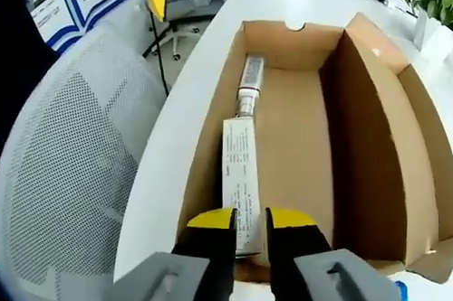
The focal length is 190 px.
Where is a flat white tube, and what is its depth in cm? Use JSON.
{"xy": [239, 182], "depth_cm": 13.1}
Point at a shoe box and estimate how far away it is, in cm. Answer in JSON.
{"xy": [323, 136], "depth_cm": 23.2}
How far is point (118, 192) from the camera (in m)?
0.22
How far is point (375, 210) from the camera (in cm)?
12.8
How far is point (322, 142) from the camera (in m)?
0.23
